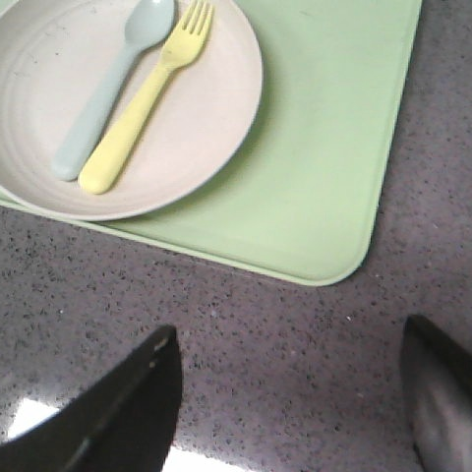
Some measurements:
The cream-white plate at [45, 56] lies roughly 0.334 meters from the fingertips.
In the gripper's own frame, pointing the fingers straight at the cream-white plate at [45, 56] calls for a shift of 0.180 meters to the left and 0.061 meters up.
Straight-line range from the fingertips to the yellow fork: 0.298 meters.
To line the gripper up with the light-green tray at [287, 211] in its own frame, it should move 0.005 meters to the left and 0.033 meters down.
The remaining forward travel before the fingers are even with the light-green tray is 0.202 meters.
